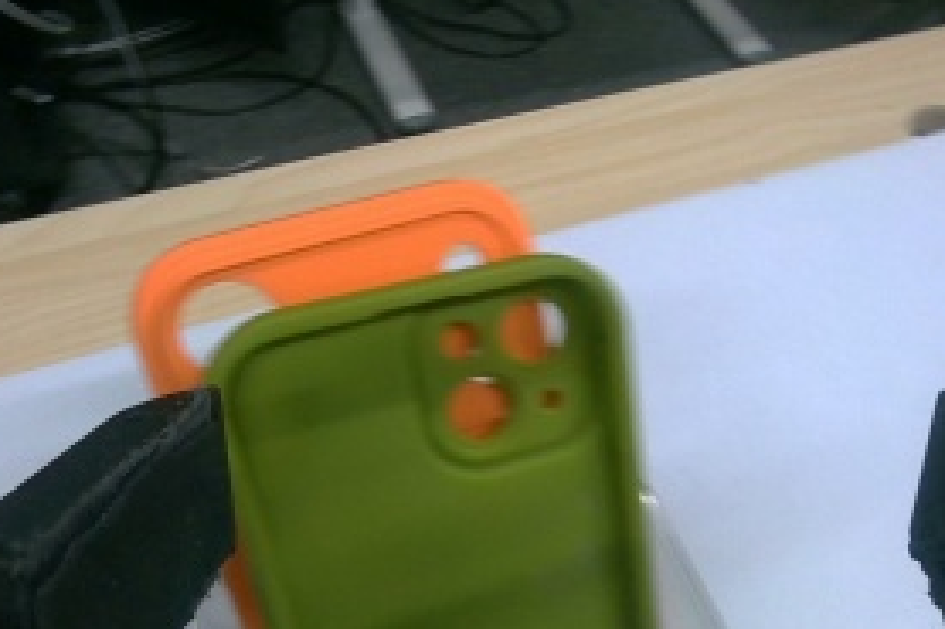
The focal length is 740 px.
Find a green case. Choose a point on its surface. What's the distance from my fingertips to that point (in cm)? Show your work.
Where the fingertips would meet: at (569, 419), depth ~ 11.4 cm
Green case: at (443, 525), depth ~ 14.7 cm
Forward = object depth - fingertip depth = 14.7 - 11.4 = 3.3 cm
Right of the fingertips ~ -2.2 cm
Down from the fingertips ~ 2.3 cm
Distance = sqrt(forward**2 + right**2 + down**2) = sqrt(3.3**2 + (-2.2)**2 + 2.3**2) = 4.6 cm
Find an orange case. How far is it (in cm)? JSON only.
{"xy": [379, 243], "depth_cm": 13.8}
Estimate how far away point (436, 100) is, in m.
1.408
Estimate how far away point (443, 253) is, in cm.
14.0
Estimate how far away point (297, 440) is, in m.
0.135
